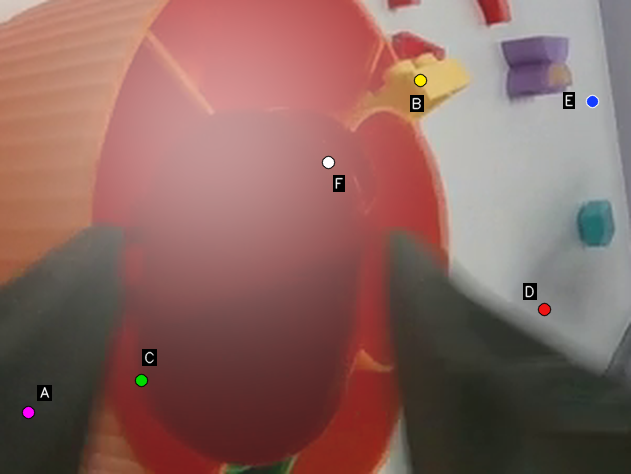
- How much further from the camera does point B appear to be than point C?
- approx. 0.074 m
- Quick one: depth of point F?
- approx. 0.139 m
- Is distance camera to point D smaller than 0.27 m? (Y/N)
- N
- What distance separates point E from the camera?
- approx. 0.816 m
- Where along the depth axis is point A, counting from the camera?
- approx. 0.105 m
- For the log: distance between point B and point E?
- approx. 0.646 m
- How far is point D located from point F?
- approx. 0.563 m
